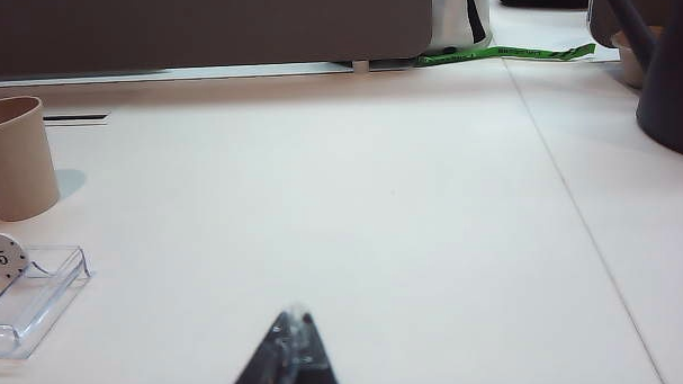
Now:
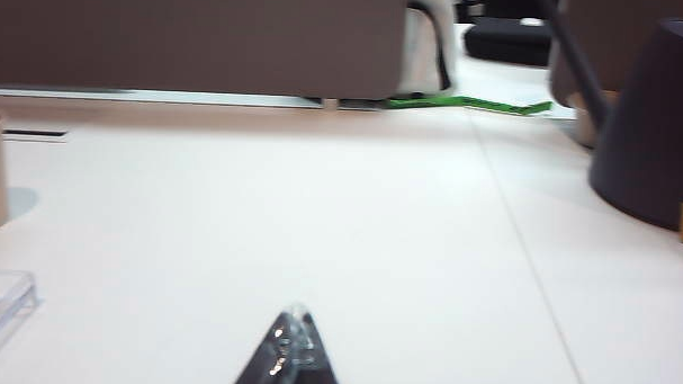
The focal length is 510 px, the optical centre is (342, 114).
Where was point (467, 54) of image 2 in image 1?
[501, 3]
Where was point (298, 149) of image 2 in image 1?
[332, 113]
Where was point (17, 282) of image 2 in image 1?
[69, 256]
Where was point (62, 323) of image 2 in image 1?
[114, 293]
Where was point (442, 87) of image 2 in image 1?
[477, 39]
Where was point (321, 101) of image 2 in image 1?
[351, 65]
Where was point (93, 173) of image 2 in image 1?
[135, 151]
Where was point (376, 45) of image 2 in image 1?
[403, 1]
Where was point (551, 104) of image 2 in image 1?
[594, 46]
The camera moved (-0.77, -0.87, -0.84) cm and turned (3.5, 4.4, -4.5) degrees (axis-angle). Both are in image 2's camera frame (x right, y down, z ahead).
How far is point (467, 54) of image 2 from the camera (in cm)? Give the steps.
In image 1: (501, 3)
Lens distortion: small
Without the rotation = (501, 3) rotated by (-3.5, -4.4, 4.5) degrees = (464, 48)
Disparity in y = 48 - 54 = -6 px, too small to triangulate
Depth by eye ≈ 104.9 cm
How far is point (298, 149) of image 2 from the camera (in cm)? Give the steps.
In image 1: (332, 113)
Lens distortion: small
Without the rotation = (332, 113) rotated by (-3.5, -4.4, 4.5) degrees = (292, 142)
Disparity in y = 142 - 149 = -7 px, too small to triangulate
Depth by eye ≈ 61.2 cm
